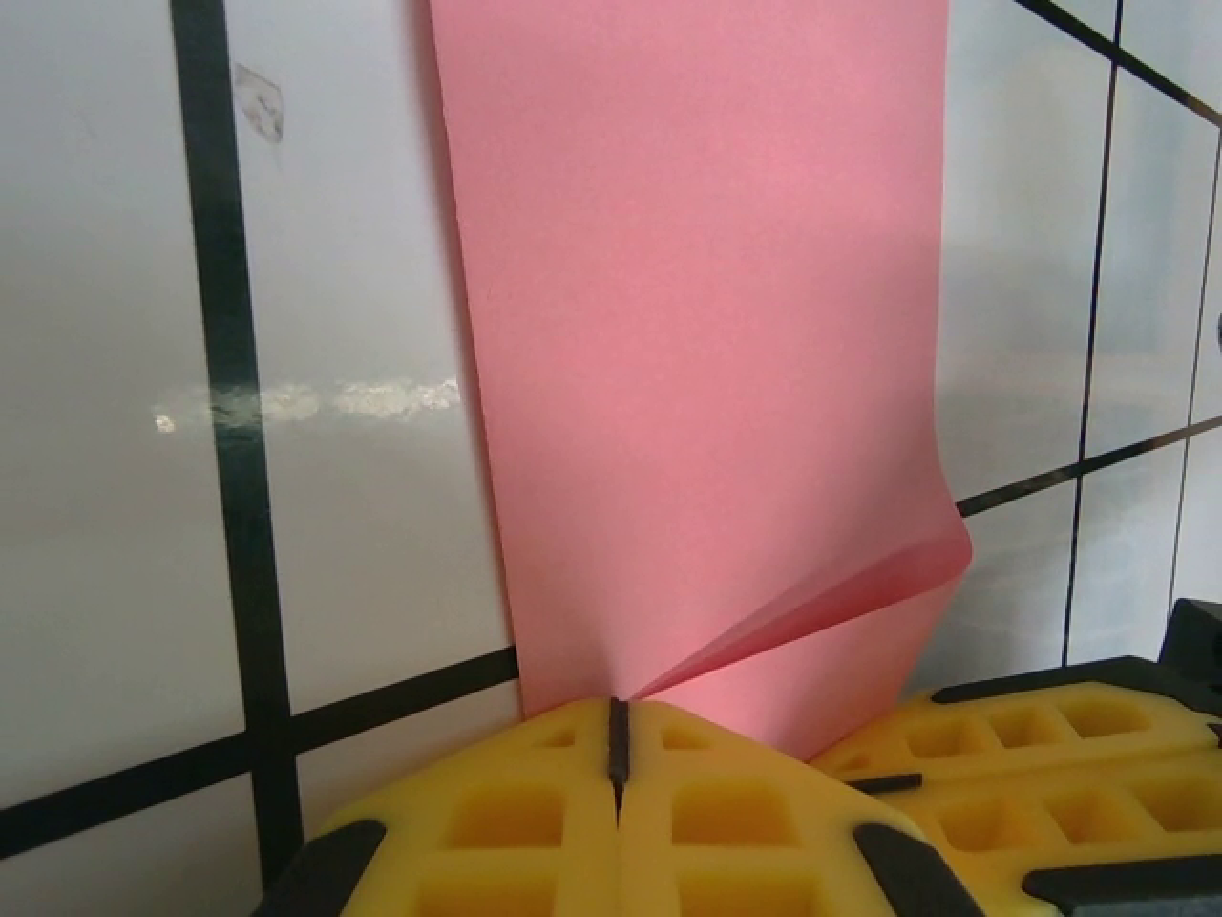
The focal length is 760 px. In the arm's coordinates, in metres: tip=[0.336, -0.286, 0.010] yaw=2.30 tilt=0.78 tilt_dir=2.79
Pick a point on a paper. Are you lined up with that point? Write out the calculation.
Paper: at (697, 182)
Spot straight below the gripper: (602, 729)
Gap right in the picture ~ 0.015 m
Gap up in the picture ~ 0.070 m
Picture right, in the arm's axes = (cos(yaw), sin(yaw)) = (cos(2.30), sin(2.30)) = (-0.666, 0.746)
Picture up, in the arm's axes = (-sin(yaw), cos(yaw)) = (-0.746, -0.666)
Move = gap right * picture right + gap up * picture up = 0.015 * (-0.666, 0.746) + 0.070 * (-0.746, -0.666) = (-0.062, -0.035) m
Goal = tip + move = (0.336, -0.286) + (-0.062, -0.035) = (0.274, -0.321) m
Length of the move = sqrt((-0.062)**2 + (-0.035)**2) = 0.071 m
Lined up (within 0.02 m)? 0.071 >= 0.02, so no
